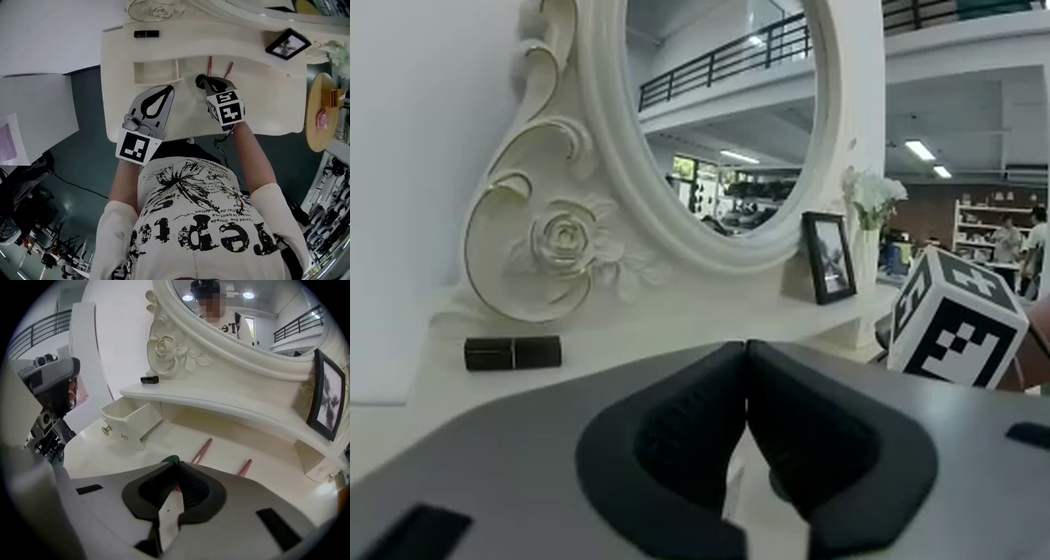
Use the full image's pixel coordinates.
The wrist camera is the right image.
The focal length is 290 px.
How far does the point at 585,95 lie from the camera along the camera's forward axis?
0.24 m

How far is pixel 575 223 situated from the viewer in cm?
27.1

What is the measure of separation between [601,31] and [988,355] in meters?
0.40

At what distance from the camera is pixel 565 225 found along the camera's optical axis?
264 millimetres

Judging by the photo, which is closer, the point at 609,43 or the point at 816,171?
the point at 609,43

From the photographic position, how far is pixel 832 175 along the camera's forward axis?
0.56 m

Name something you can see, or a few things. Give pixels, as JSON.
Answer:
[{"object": "black lipstick", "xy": [511, 349]}, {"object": "oval mirror", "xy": [726, 77]}]

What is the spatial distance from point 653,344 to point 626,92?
0.877 ft

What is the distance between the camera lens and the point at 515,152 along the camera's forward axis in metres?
0.23

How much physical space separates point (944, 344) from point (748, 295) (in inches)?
12.91

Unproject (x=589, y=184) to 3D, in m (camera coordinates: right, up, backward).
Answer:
(-0.112, 0.090, -0.276)

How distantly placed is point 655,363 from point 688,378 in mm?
14

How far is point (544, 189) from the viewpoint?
0.26m

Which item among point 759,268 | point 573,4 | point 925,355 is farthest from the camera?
point 759,268

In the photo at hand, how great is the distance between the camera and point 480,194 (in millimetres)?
222

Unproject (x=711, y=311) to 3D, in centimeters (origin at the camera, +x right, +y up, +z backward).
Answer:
(1.6, -4.3, -41.2)

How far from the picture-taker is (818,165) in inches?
21.58

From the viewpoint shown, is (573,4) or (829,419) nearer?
(829,419)
